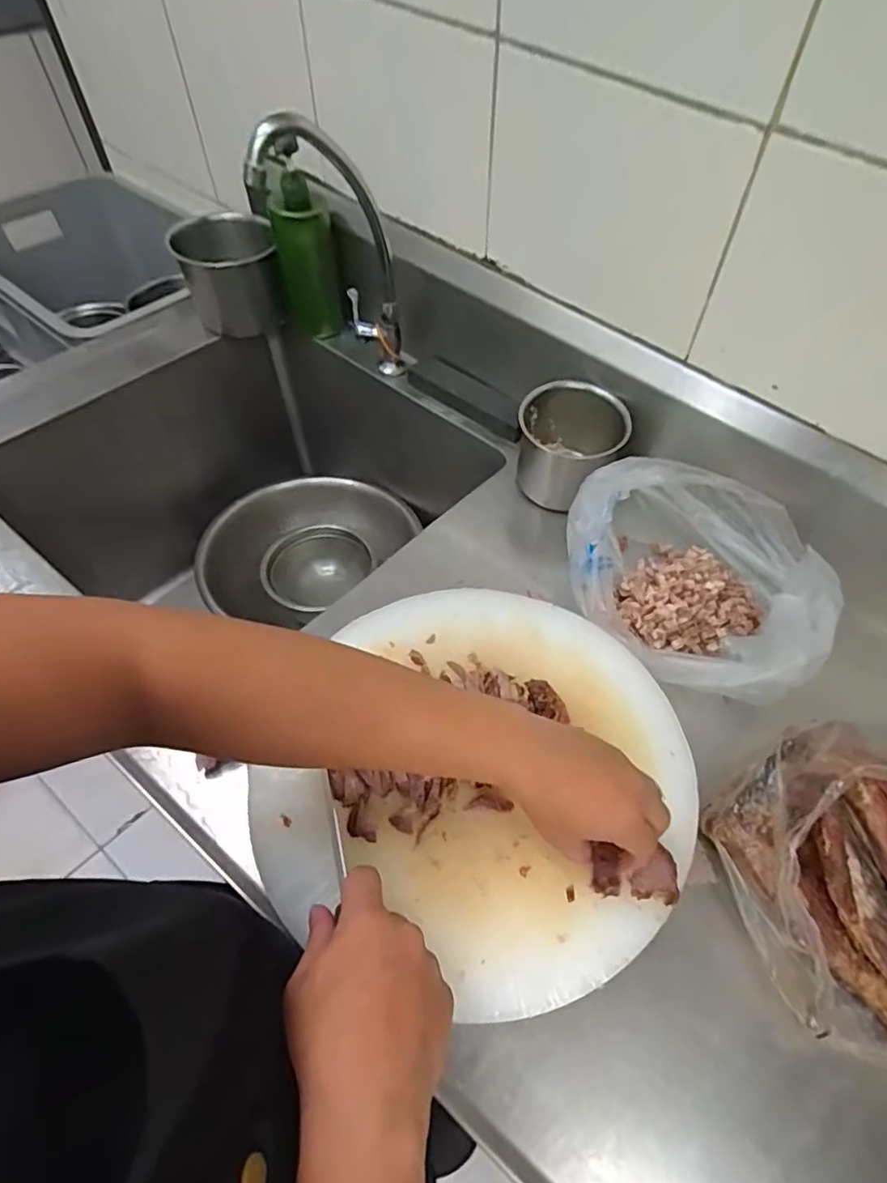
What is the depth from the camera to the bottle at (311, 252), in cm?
87.0
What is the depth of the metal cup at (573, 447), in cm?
73.9
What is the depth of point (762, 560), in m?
0.570
